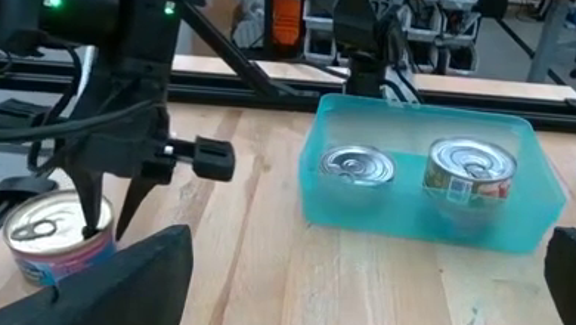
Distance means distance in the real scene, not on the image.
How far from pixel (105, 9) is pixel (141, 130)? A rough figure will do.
0.08 metres
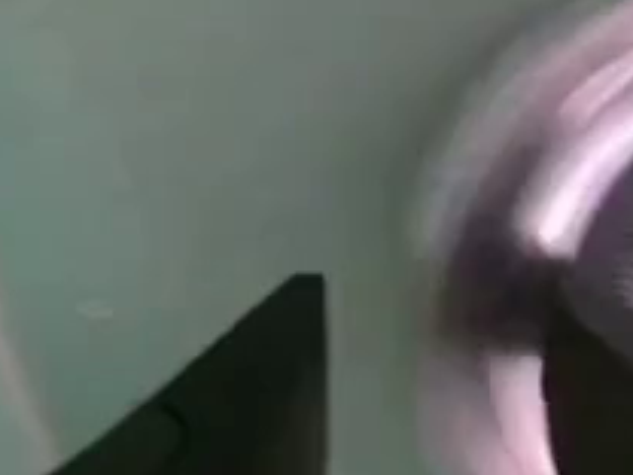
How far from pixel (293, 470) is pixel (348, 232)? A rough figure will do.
0.07 metres
